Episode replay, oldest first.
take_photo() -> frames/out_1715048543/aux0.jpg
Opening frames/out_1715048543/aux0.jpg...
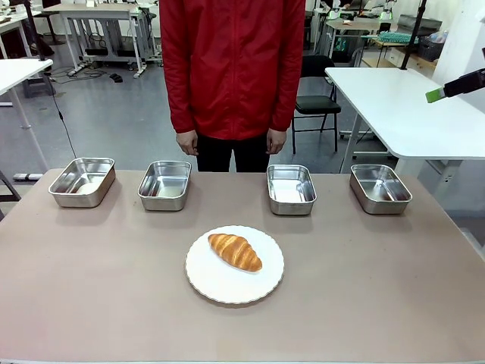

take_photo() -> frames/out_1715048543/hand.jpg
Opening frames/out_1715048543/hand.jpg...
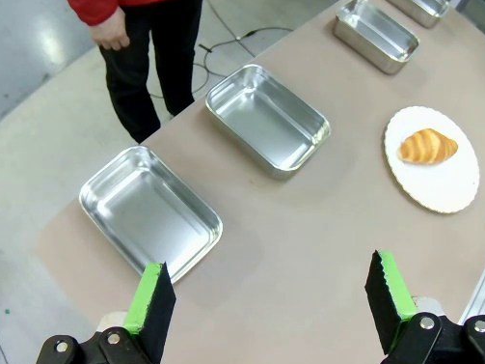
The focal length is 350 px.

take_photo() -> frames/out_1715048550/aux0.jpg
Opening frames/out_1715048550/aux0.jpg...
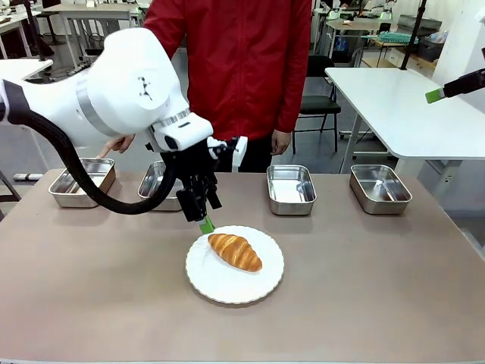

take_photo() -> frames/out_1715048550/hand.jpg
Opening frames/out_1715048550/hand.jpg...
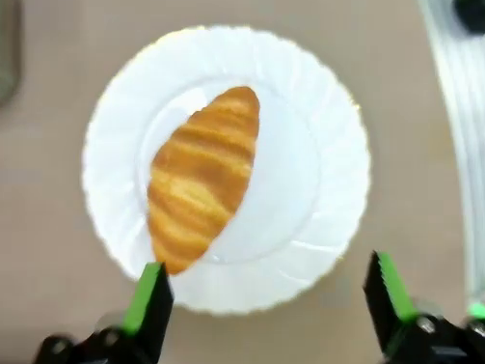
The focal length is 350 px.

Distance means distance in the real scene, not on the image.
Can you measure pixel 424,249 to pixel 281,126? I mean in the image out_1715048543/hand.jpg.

12.9 in

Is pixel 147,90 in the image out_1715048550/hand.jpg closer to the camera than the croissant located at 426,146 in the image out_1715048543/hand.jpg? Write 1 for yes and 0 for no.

1

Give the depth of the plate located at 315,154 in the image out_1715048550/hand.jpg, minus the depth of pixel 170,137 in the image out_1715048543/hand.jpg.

-11.2 in

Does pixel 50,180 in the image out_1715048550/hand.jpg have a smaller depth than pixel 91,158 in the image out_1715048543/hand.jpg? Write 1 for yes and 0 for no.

1

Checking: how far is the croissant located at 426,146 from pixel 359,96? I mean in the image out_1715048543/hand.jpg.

6.5 in

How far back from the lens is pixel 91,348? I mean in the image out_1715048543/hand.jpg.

3.7 in

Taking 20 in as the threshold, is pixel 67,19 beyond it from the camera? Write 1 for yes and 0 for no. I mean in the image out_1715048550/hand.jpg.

0

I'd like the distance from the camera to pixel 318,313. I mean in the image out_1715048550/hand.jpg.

11.2 in

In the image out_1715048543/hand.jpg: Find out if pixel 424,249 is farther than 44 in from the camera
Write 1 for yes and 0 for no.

0

